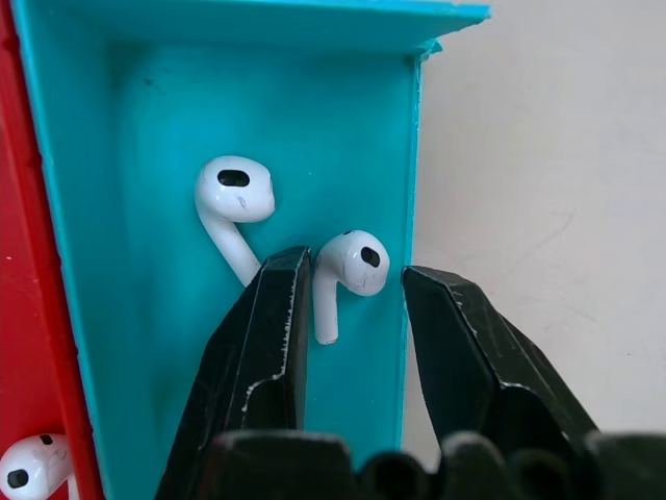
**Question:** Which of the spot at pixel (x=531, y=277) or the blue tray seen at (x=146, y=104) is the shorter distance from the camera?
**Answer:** blue tray seen at (x=146, y=104)

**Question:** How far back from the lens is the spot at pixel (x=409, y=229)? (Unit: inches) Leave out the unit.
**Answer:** 4.1

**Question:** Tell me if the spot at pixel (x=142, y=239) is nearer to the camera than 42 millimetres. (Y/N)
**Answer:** N.

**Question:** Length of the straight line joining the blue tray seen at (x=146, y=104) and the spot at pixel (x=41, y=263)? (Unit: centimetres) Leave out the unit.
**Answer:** 4.0

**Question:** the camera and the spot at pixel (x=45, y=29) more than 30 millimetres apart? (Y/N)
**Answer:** Y.

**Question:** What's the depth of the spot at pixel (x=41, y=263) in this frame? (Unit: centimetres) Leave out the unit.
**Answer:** 6.5

